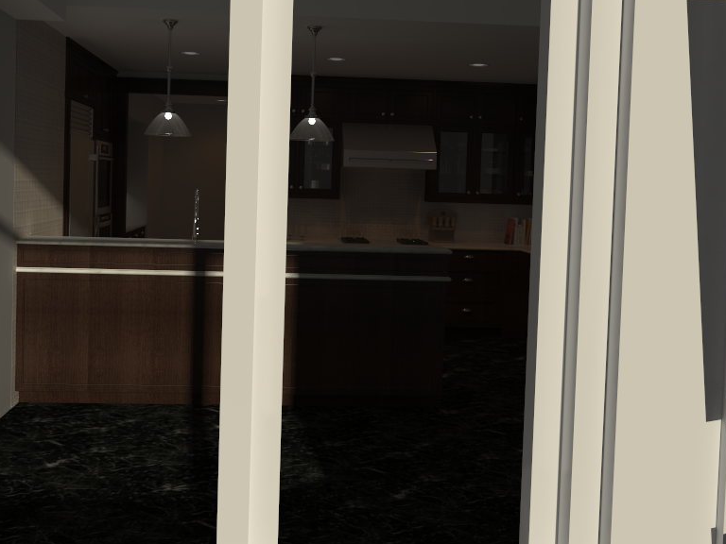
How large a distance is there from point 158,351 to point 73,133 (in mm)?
2328

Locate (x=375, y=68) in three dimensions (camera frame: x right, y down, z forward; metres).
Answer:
(0.12, -1.90, 7.71)

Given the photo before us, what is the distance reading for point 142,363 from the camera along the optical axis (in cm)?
551

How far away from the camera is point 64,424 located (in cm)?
508

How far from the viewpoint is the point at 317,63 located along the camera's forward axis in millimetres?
7486

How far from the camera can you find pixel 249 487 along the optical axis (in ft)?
5.64

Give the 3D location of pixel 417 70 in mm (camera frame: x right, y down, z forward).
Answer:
(512, -1897, 7763)

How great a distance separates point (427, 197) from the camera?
344 inches

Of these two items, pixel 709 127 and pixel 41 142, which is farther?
pixel 41 142

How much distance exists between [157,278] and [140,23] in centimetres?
180

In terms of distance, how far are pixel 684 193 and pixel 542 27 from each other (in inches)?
18.2

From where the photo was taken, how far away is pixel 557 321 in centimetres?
183

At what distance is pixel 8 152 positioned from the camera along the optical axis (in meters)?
5.05

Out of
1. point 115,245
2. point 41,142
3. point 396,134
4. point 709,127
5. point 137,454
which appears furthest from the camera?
point 396,134

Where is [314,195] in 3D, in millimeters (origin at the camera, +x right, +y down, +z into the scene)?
(-498, -779, 8489)

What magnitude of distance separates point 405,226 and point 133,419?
14.4 feet

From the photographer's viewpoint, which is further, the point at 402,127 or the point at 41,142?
the point at 402,127

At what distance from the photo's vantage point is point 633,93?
168cm

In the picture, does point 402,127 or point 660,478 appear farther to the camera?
point 402,127

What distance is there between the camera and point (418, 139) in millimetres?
8383

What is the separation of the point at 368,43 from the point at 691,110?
192 inches

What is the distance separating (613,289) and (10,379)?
457 cm

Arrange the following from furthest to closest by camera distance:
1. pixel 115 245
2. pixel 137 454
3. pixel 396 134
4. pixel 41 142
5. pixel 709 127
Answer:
pixel 396 134 → pixel 41 142 → pixel 115 245 → pixel 137 454 → pixel 709 127
